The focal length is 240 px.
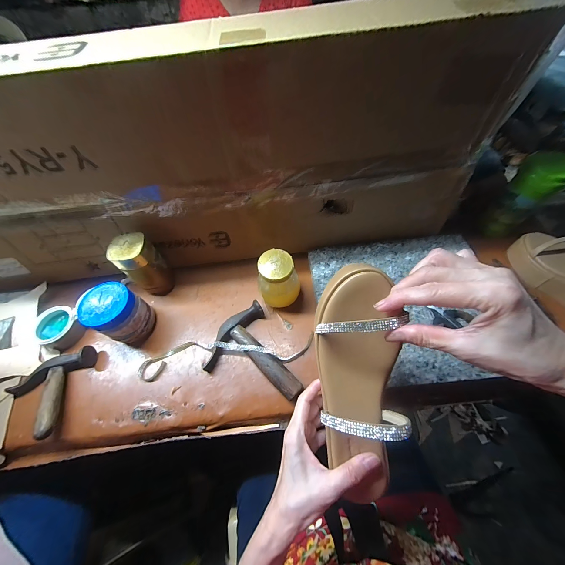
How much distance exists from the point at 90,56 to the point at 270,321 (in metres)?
0.381

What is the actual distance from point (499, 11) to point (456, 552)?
658 millimetres

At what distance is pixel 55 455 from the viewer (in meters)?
0.354

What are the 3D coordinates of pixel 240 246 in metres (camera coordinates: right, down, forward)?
(-0.078, -0.067, 0.455)

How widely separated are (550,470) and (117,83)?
134.6 centimetres

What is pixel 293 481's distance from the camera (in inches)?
9.76

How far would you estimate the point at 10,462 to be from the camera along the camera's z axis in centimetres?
35.7

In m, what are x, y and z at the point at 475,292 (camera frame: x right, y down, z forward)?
(0.136, 0.007, 0.173)

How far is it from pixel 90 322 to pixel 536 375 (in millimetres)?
486

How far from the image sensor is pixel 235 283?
471 mm

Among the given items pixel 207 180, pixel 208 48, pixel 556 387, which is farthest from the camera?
pixel 207 180

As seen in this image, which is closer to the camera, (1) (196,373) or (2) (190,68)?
(2) (190,68)

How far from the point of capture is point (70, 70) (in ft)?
0.771

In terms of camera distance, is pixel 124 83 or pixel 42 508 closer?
pixel 124 83

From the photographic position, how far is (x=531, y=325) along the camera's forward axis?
6.44 inches

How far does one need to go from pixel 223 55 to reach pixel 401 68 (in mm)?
195

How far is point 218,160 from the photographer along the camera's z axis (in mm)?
324

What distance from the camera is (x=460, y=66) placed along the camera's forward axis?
263 mm

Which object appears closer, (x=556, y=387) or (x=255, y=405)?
(x=556, y=387)

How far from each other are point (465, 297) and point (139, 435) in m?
0.444

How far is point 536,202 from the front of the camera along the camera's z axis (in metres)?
0.404

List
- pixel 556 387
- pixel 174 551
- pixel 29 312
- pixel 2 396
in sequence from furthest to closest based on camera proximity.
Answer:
pixel 174 551 → pixel 29 312 → pixel 2 396 → pixel 556 387

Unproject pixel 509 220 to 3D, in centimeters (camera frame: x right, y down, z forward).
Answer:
(41.6, -11.4, 44.7)
